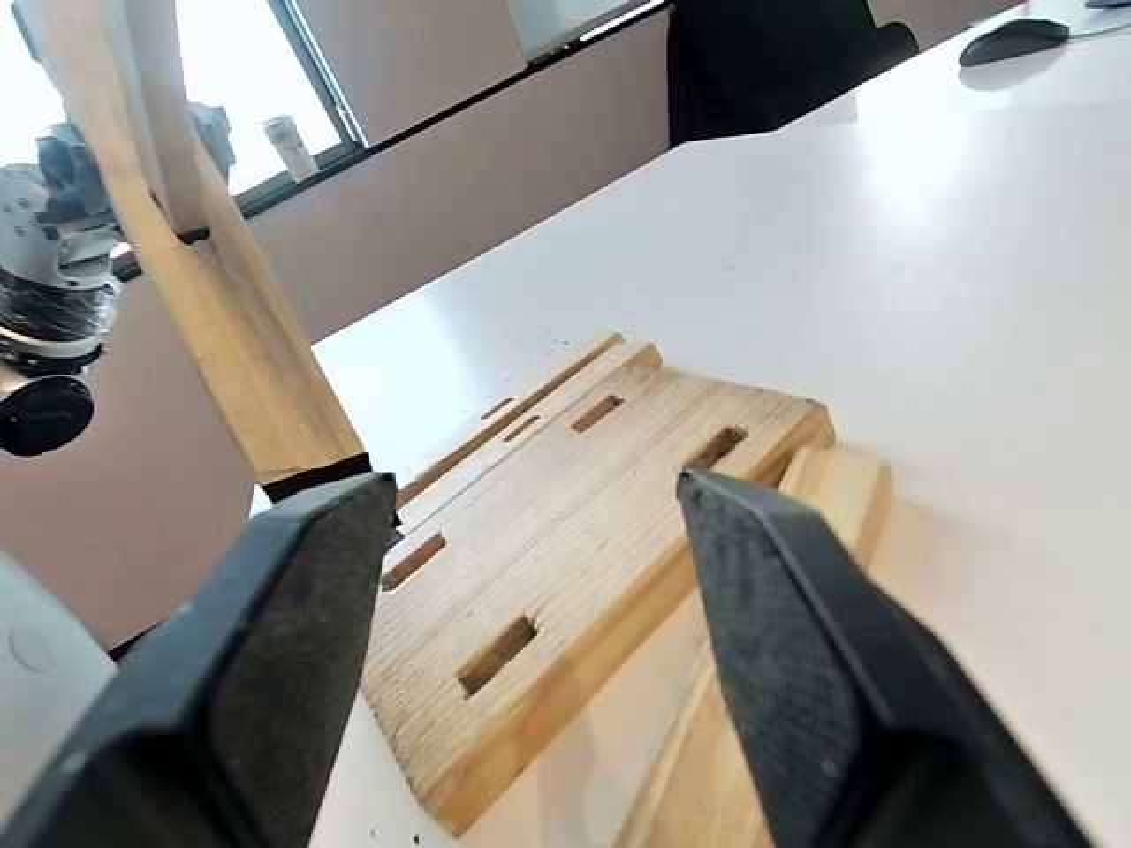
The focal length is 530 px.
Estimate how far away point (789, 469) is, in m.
0.213
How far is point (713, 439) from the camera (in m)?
0.237
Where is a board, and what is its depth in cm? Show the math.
Location: (543, 564)
Edges: (379, 724), (703, 378)
Size in the image = sqrt((703 - 379)^2 + (724 - 378)^2) = 474 px
Physical size: about 20.9 cm
Distance from the camera = focal length * physical size / size in the image = 530 * 20.9 / 474 = 23.4 cm
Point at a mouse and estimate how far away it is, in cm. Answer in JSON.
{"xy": [1022, 36], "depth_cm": 56.6}
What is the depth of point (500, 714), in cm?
17.6
